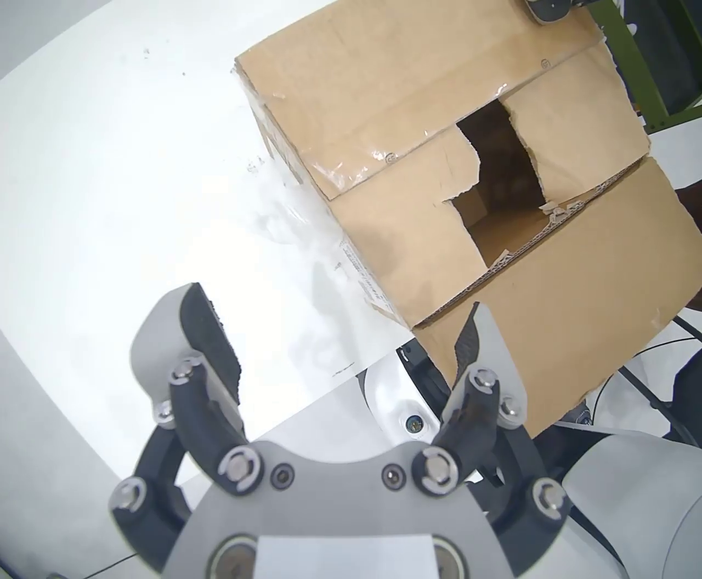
Along the depth axis, pixel x=95, y=470 lies beyond pixel x=227, y=151 by 567 mm.
The box @ x=410, y=108 is at a depth of 187 mm.
The direct distance between pixel x=227, y=151 and the box @ x=410, y=108 works out to 244 mm.
From where the picture was taken, pixel x=423, y=317 is about 206 mm away.
From the viewpoint of this photo, pixel x=268, y=401 is 368 mm away.
In this image, the depth of pixel x=69, y=276 is roughly 314 mm.
From the look of it, pixel x=522, y=267 is 214 mm from the camera.
